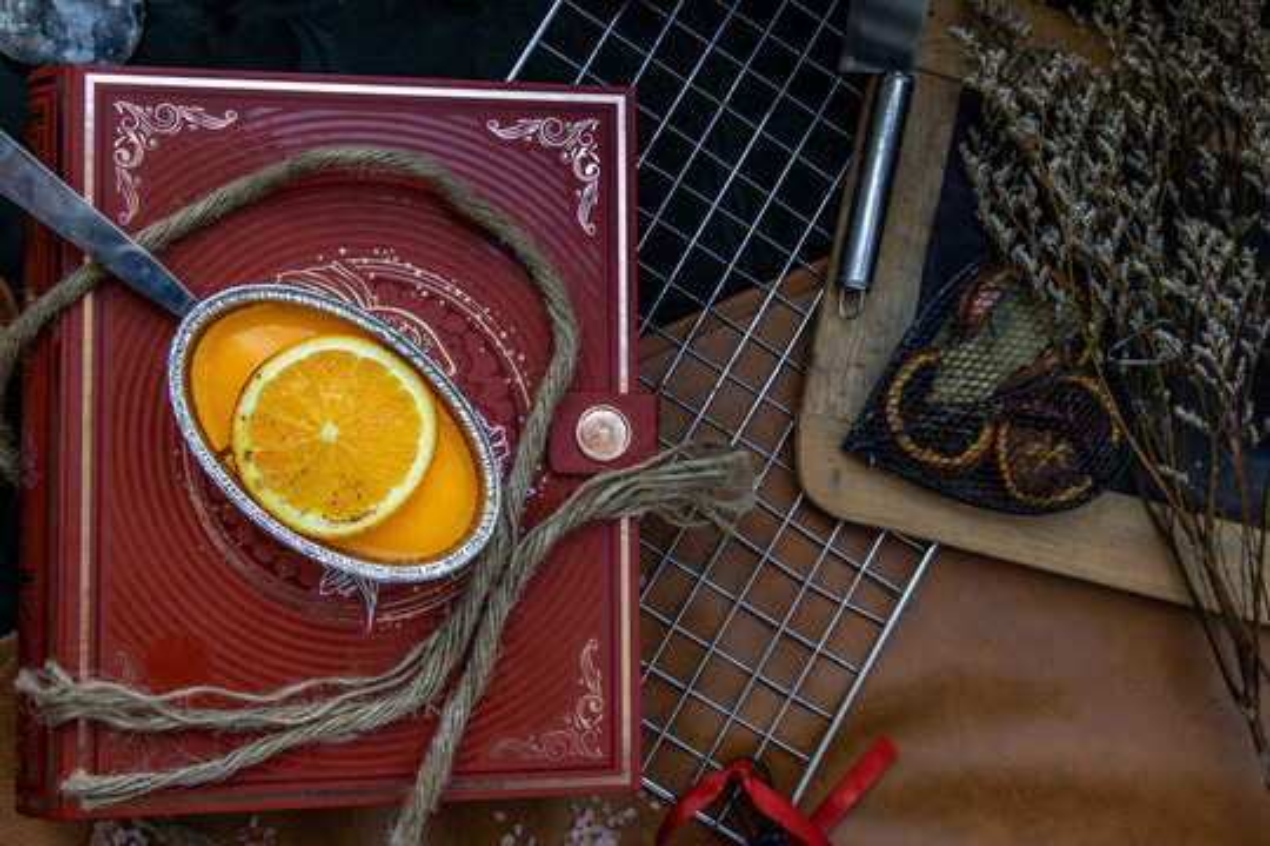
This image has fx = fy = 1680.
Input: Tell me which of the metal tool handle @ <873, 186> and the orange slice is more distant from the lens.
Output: The metal tool handle.
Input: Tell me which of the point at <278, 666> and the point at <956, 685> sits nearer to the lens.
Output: The point at <278, 666>.
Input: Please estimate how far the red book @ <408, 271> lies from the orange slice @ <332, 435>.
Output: Around 80 millimetres.
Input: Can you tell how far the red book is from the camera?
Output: Around 573 millimetres.
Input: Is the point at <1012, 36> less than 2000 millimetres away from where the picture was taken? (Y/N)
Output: Y.
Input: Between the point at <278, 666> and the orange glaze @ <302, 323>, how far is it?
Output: Around 116 millimetres.
